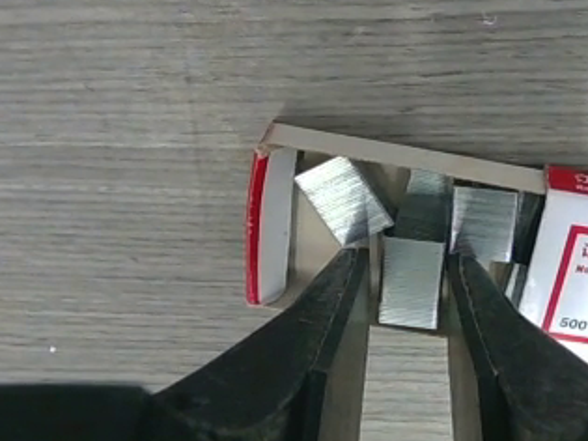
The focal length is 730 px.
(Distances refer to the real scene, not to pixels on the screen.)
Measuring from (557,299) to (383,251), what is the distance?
1.39 inches

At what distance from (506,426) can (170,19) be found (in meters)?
0.101

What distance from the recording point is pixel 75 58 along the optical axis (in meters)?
0.146

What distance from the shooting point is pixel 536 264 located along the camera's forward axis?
5.29 inches

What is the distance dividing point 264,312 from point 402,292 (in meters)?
0.037

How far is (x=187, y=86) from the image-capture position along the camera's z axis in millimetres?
144

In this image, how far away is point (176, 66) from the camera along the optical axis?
142 mm

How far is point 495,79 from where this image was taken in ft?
0.426

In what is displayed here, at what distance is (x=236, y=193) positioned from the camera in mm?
154

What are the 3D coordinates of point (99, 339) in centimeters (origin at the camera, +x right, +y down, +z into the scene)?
(-4.5, 2.8, 18.3)

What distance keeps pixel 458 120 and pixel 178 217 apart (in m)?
0.063

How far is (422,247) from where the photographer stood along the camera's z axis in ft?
0.461

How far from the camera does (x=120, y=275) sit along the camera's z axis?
0.172 metres

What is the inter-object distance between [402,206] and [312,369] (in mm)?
62

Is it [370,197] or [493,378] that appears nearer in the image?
[493,378]

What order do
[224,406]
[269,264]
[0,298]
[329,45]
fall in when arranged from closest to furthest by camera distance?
1. [224,406]
2. [329,45]
3. [269,264]
4. [0,298]

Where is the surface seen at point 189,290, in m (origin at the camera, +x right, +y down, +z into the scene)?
(-0.023, 0.015, 0.170)

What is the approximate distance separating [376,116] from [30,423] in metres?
0.110

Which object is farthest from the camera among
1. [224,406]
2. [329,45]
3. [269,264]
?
[269,264]

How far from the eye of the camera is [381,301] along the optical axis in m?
0.150

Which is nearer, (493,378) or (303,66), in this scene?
(493,378)

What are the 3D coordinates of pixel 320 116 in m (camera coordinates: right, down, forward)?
(0.005, -0.020, 0.141)
